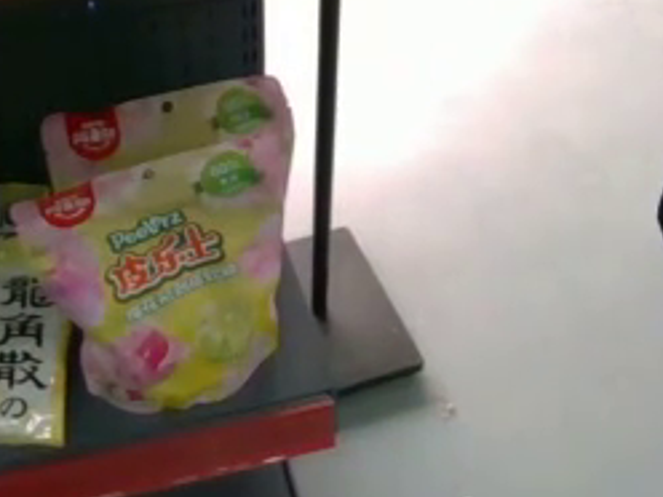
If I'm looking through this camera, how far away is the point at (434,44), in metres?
1.791 metres.
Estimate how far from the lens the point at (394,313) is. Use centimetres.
132.2 centimetres.
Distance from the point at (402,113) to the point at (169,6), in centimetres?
96.6 centimetres.
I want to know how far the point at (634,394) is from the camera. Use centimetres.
130.6 centimetres.
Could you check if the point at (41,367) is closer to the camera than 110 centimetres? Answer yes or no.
Yes.
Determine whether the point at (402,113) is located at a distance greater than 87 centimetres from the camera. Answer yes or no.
Yes.
